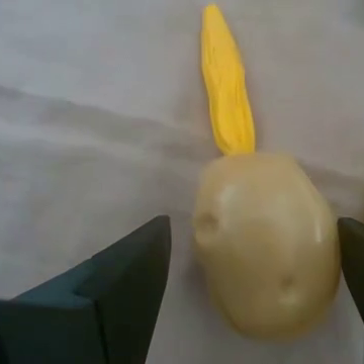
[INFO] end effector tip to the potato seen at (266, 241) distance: 0.8 inches
